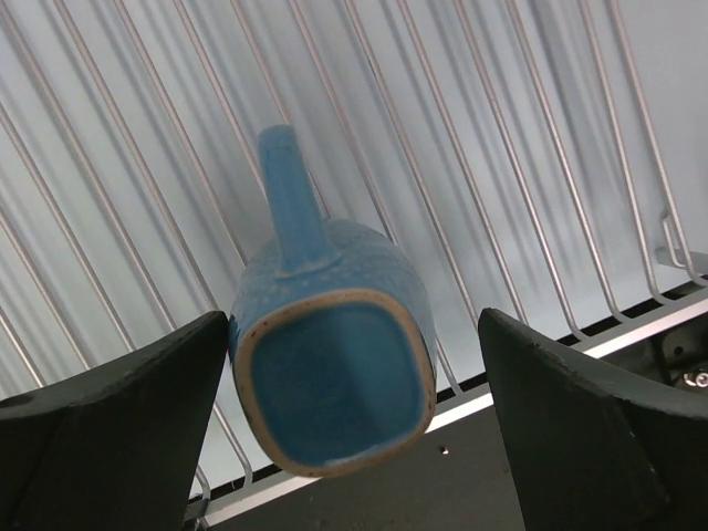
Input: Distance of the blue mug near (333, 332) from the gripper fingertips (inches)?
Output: 1.5 in
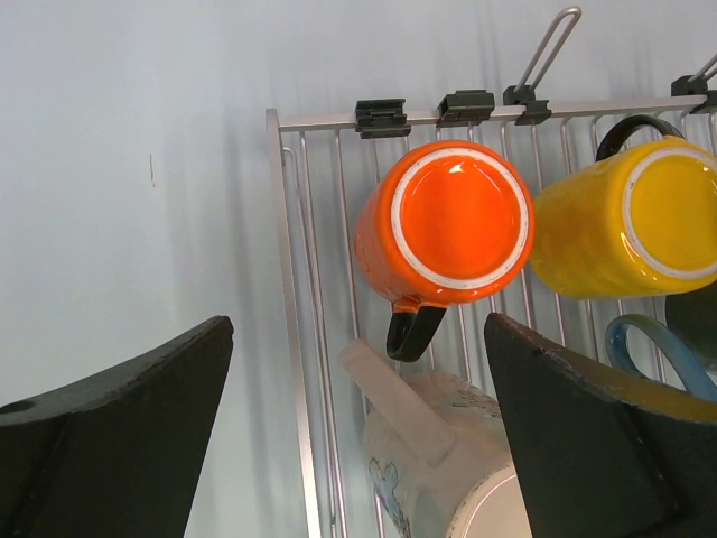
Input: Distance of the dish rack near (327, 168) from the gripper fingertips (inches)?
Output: 8.4 in
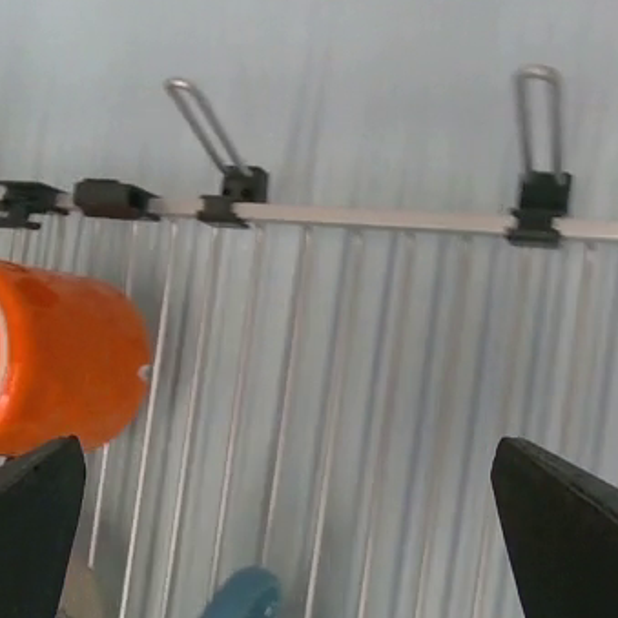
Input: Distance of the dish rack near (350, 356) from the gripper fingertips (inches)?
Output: 7.9 in
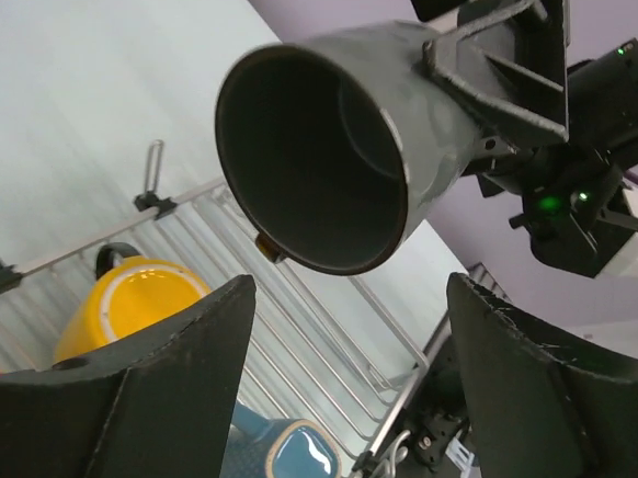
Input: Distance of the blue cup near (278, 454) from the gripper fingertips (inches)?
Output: 6.7 in
